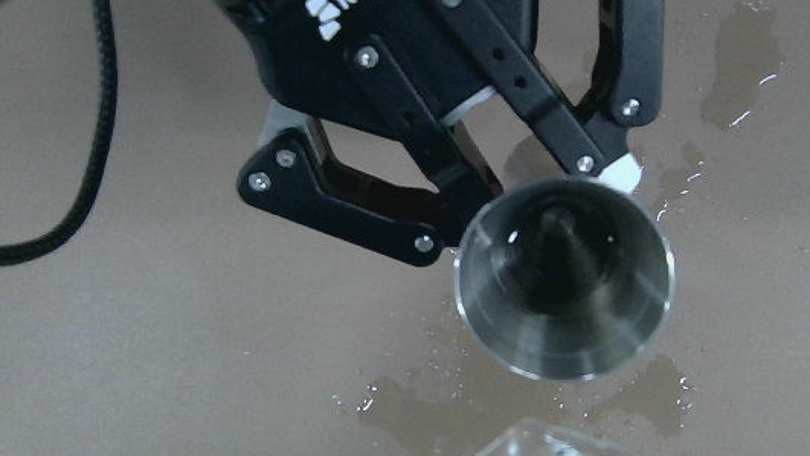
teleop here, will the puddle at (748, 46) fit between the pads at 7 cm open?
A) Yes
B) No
A
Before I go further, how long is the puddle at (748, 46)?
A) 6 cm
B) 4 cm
A
